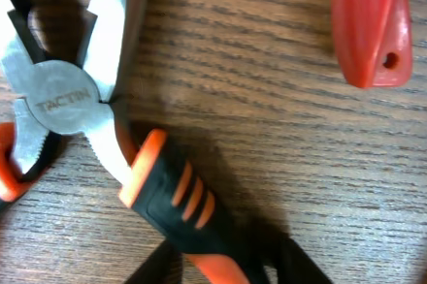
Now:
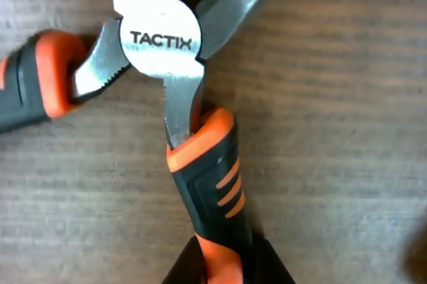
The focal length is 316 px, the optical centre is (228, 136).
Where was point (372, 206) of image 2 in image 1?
[377, 218]
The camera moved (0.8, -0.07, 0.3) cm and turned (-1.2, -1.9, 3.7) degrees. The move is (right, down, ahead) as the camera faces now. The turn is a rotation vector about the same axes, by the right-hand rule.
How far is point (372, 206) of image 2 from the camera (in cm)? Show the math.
In image 1: (377, 218)
Lens distortion: small
Corrected for the turn = (377, 218) rotated by (1.2, 1.9, -3.7) degrees = (394, 202)
Shift in x = 394 - 372 = 22 px
Pixels from centre = 394 - 228 = 166 px
Depth = (focal length · move right - pixels from centre · move ahead) / shift = (316 · 0.8 - 166 · 0.3) / 22 = (252.8 - 49.8) / 22 = 203 / 22 = 9.2 cm
